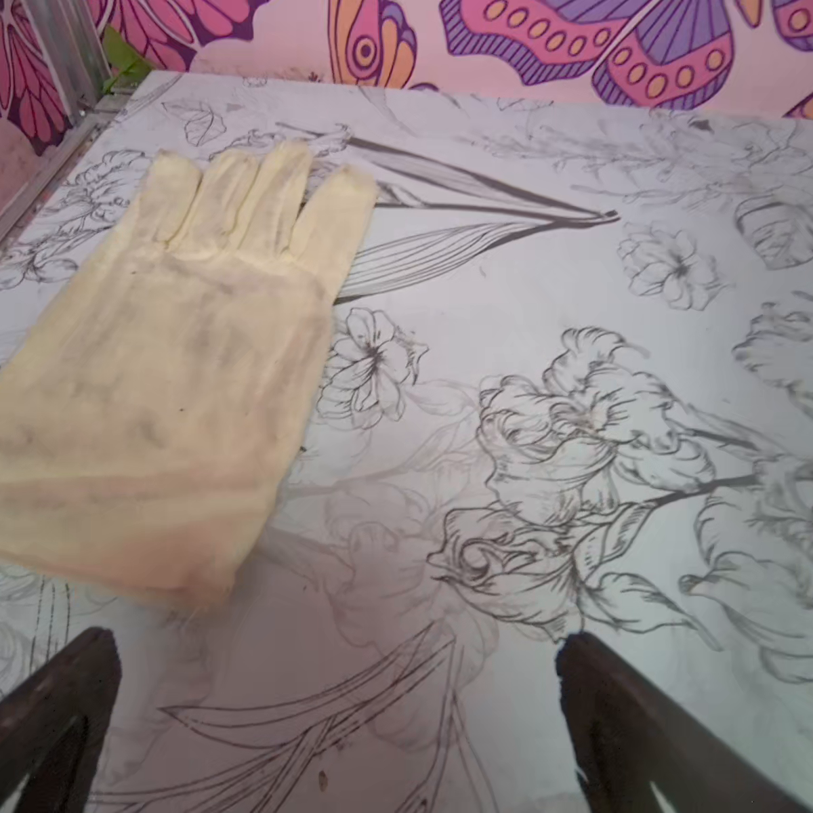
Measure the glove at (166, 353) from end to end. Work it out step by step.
Real span ≈ 24.2 cm
Endpoints: (47, 574), (282, 142)
Span in pixels = √((282 - 47)² + (574 - 142)²) = 492 px
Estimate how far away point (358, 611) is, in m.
0.152
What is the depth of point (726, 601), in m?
0.154
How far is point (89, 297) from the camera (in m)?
0.219
